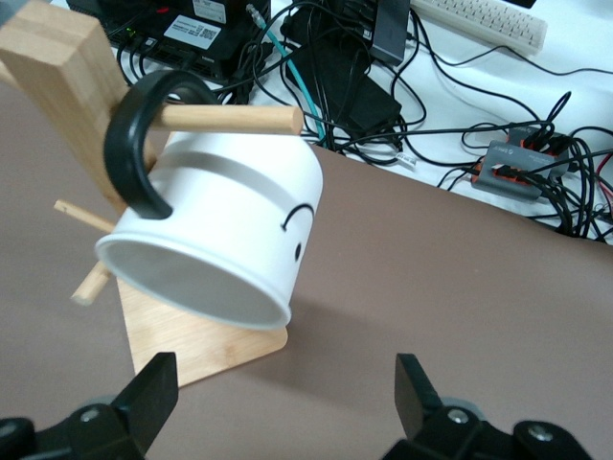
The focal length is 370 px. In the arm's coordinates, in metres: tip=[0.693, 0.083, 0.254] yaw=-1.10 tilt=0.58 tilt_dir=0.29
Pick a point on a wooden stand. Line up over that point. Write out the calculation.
Wooden stand: pixel (56, 57)
Spot straight below the gripper: (274, 404)
Gap right in the picture ≈ -0.079 m
Gap up in the picture ≈ 0.086 m
Picture right, in the arm's axes = (cos(yaw), sin(yaw)) = (cos(-1.10), sin(-1.10)) = (0.454, -0.891)
Picture up, in the arm's axes = (-sin(yaw), cos(yaw)) = (0.891, 0.454)
Move = gap right × picture right + gap up × picture up = -0.079 × (0.454, -0.891) + 0.086 × (0.891, 0.454) = (0.041, 0.109) m
New position = tip + move = (0.693, 0.083) + (0.041, 0.109) = (0.734, 0.192) m
Length of the move = √(0.041² + 0.109²) = 0.116 m
Lined up already (within 0.02 m)? 0.116 ≥ 0.02, so no
